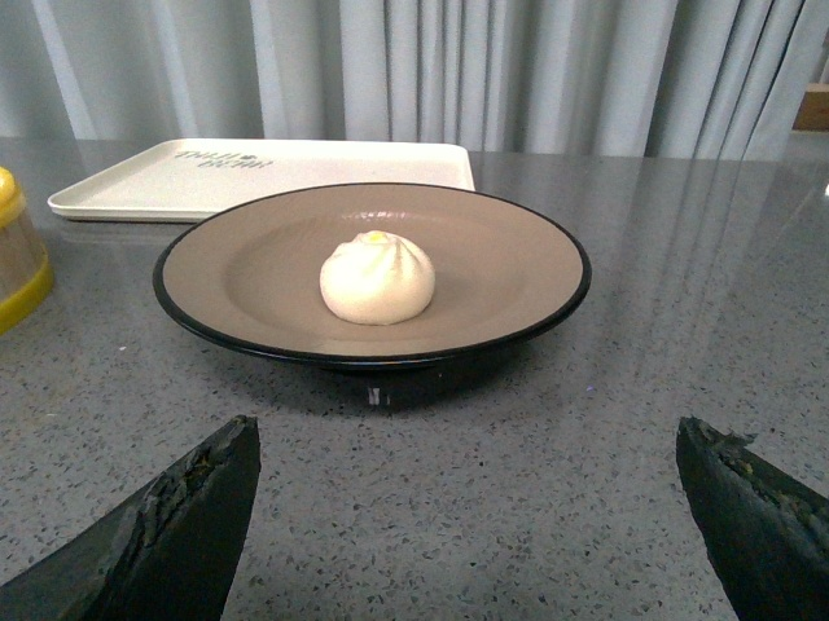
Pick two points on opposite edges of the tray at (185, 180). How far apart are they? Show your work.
Physical size ≈ 38.0 cm
Opposite edges: (83, 180), (472, 180)
Size in pixels = 472 - 83 = 389 px
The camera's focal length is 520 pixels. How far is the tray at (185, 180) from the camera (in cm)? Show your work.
Depth = focal length * physical size / size in pixels = 520 * 38.0 / 389 = 50.8 cm
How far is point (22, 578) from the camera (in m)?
0.062
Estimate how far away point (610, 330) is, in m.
0.299
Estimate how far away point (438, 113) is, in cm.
66.8
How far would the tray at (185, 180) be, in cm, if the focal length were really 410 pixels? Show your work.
Depth = focal length * physical size / size in pixels = 410 * 38.0 / 389 = 40.1 cm
